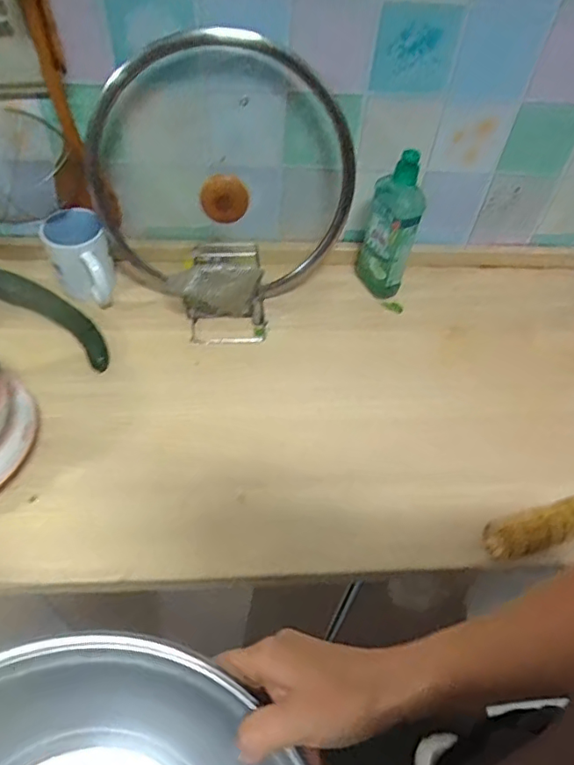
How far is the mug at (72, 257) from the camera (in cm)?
74.5
